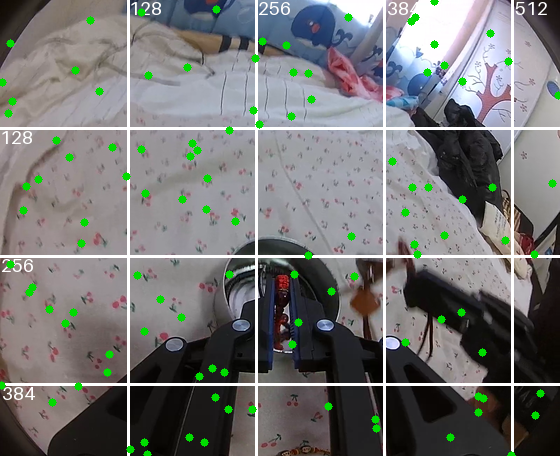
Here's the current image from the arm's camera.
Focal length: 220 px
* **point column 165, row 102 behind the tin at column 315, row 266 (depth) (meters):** 0.132
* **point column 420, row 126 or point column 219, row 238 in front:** point column 219, row 238
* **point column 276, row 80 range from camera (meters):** 0.479
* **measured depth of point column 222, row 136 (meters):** 0.300
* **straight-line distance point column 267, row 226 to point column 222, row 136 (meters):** 0.165
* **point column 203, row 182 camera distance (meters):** 0.248
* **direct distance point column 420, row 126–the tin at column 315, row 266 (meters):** 1.001
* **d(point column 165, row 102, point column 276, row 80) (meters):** 0.304
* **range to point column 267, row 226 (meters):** 0.243
